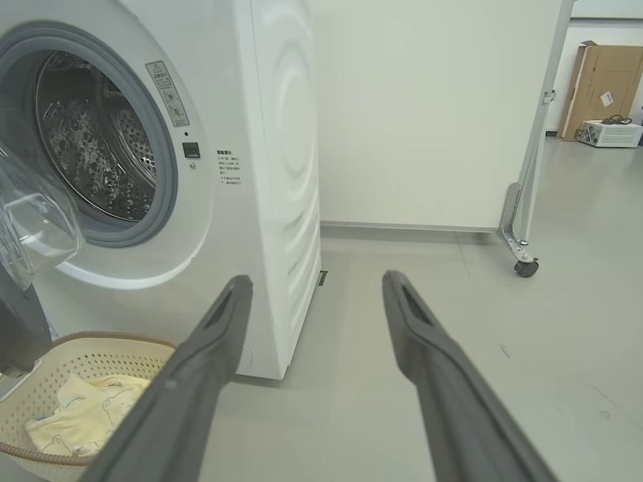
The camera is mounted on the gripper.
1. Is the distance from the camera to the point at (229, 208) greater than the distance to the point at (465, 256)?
no
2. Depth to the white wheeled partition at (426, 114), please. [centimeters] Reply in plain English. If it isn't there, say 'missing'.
Maybe 98.0 cm.
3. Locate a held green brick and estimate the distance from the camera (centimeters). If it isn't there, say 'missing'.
missing
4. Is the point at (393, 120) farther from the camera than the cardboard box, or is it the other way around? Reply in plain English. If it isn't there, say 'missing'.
That's the cardboard box.
